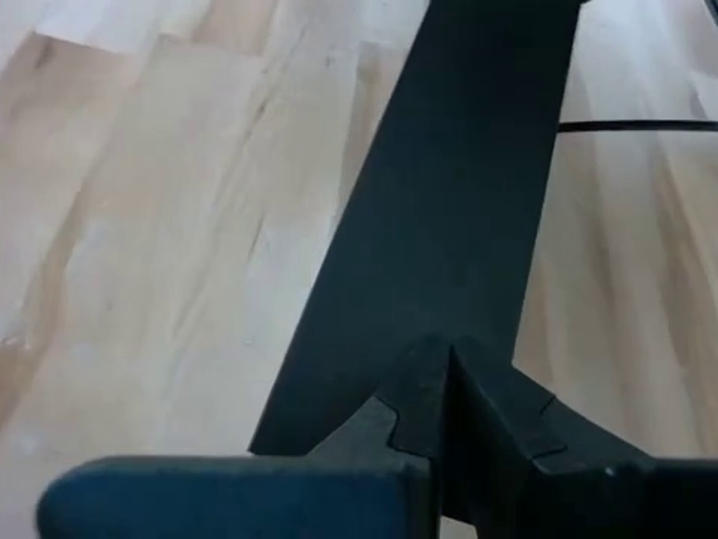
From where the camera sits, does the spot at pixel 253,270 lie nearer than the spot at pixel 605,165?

yes

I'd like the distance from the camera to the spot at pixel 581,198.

0.232 m

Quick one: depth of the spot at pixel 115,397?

0.146 m

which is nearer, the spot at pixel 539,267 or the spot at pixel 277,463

the spot at pixel 277,463

